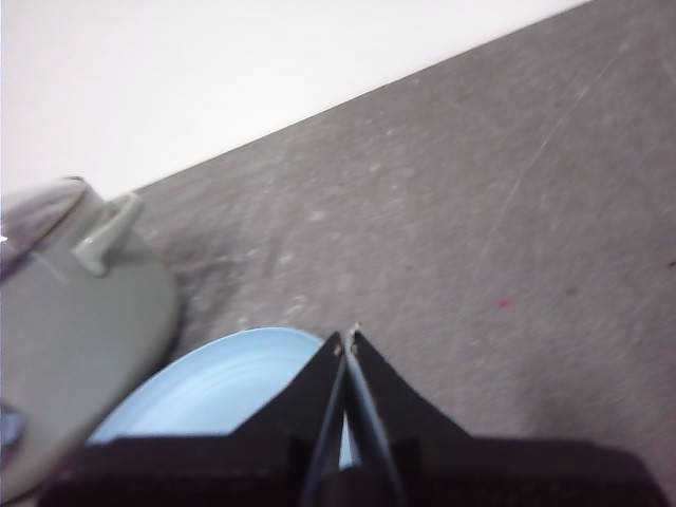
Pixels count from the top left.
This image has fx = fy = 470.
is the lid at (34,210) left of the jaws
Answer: yes
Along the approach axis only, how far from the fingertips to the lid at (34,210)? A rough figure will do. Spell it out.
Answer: twenty-nine centimetres
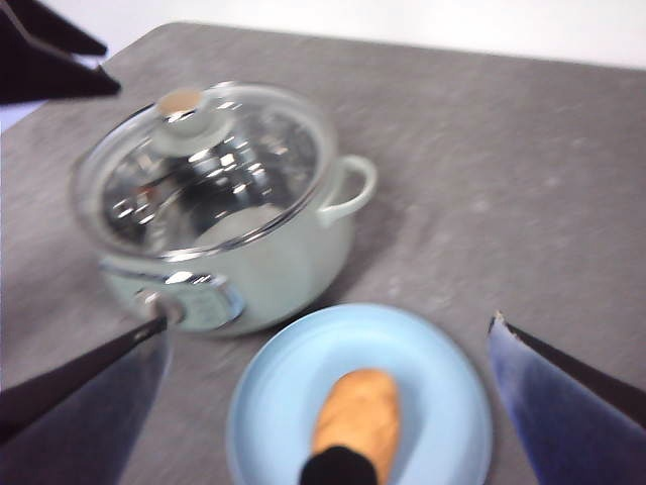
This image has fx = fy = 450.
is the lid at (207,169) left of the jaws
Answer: yes
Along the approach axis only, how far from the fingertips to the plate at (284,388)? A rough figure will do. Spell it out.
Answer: twenty-one centimetres
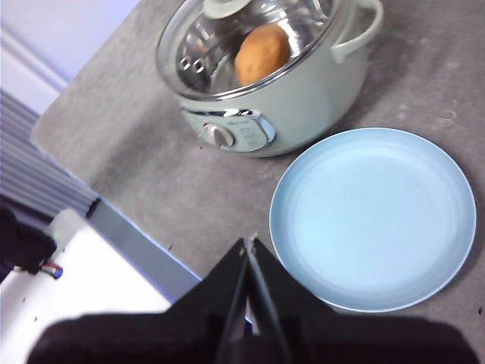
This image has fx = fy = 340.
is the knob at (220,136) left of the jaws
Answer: yes
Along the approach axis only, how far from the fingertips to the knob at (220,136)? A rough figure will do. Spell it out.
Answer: twenty-seven centimetres
